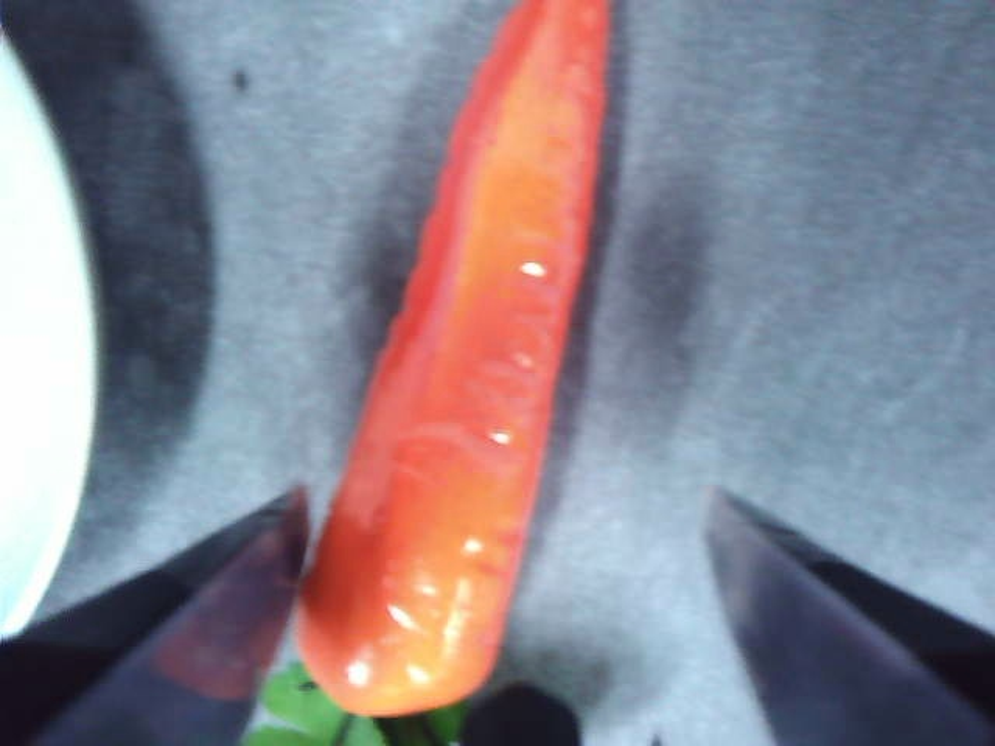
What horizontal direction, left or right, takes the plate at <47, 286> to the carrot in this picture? Right.
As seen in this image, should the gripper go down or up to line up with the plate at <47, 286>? Up.
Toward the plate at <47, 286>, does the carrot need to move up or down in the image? Up.
